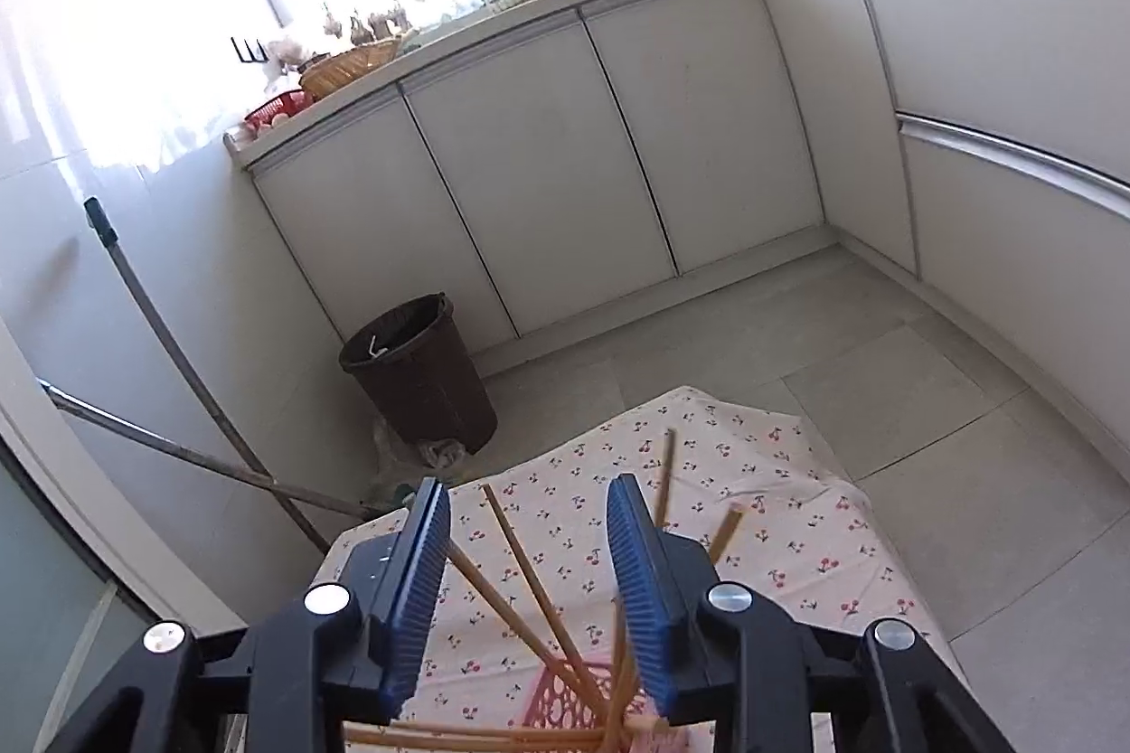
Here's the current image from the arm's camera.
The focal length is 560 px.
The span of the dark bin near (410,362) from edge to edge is 217 mm.
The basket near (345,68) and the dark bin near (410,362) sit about 703 mm from each other.
